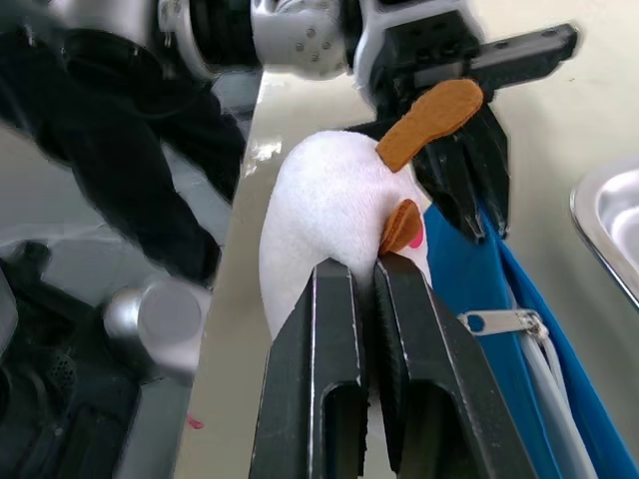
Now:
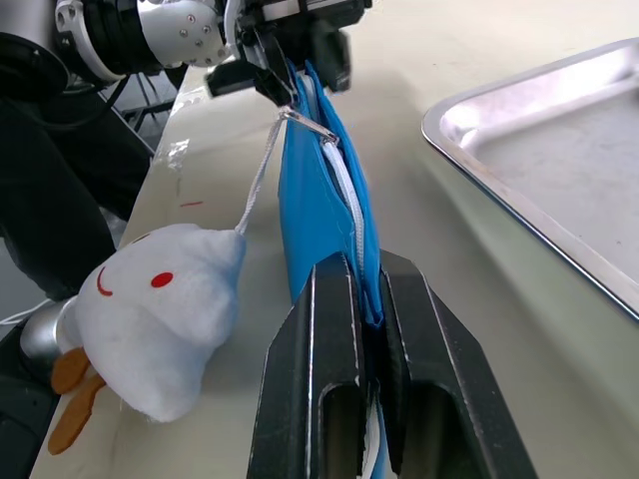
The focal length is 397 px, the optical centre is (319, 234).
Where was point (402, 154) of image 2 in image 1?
[536, 226]
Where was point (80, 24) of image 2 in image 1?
[184, 19]
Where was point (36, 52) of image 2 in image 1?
[135, 53]
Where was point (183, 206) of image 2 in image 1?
hidden
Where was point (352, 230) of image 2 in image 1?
moved
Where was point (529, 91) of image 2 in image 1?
out of view
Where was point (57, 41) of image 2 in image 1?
[156, 37]
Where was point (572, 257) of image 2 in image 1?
out of view
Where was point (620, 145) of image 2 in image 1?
out of view
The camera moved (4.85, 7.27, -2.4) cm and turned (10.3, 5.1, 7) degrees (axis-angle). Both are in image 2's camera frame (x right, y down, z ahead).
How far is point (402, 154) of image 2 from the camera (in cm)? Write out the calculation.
Same point in image 1: (536, 226)
Lens distortion: small
Without the rotation = (536, 226) rotated by (-10.3, -5.1, -7) degrees = (495, 273)
Parallax in y = 273 − 154 = 119 px
Pixels from centre = 273 − 234 = 39 px
Depth = (focal length × move down − pixels from centre × move ahead) / parallax = (397 × 7.27 − 39 × (-2.4)) / 119 = (2886.19 − (-93.6)) / 119 = 2979.79 / 119 = 25.0 cm
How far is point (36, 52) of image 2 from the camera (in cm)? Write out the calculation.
Same point in image 1: (135, 53)
Lens distortion: small
Without the rotation = (135, 53) rotated by (-10.3, -5.1, -7) degrees = (86, 152)
Parallax in y = 152 − 52 = 100 px
Pixels from centre = 152 − 234 = -82 px
Depth = (focal length × move down − pixels from centre × move ahead) / parallax = (397 × 7.27 − (-82) × (-2.4)) / 100 = (2886.19 − 196.8) / 100 = 2689.39 / 100 = 26.9 cm
